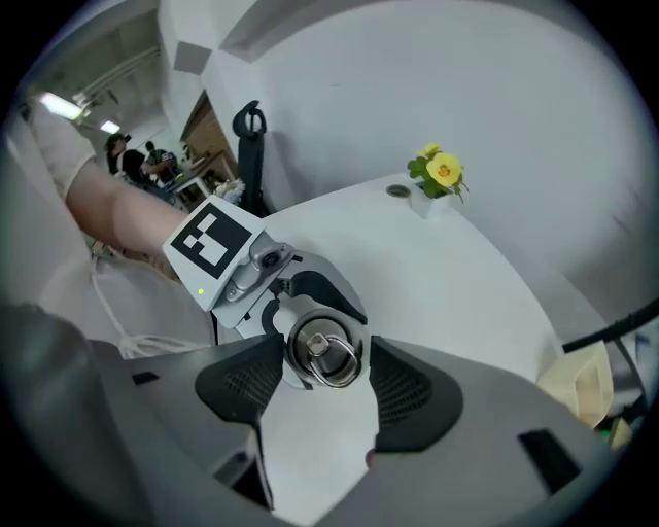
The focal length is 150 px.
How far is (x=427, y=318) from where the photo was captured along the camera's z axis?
212mm

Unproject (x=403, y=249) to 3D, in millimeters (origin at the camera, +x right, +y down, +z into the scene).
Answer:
(142, -25, 287)

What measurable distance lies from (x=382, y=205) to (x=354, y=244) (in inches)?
5.73

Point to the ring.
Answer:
[336, 356]

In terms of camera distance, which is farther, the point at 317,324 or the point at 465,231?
the point at 465,231

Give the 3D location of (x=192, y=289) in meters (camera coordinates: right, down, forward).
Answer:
(-0.107, 0.021, 0.096)

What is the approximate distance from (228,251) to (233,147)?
1.215m

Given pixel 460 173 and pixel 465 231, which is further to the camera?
pixel 465 231

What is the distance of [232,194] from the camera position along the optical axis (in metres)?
0.630

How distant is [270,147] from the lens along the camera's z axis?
868 millimetres

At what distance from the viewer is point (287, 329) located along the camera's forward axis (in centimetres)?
23.8

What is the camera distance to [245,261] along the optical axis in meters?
0.130

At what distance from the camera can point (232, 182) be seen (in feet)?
2.102

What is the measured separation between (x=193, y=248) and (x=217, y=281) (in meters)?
0.035

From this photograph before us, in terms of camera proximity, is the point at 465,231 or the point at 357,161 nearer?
the point at 465,231

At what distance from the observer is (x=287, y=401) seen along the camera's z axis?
174mm

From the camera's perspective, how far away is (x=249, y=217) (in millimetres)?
132

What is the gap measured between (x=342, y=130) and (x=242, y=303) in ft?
2.504
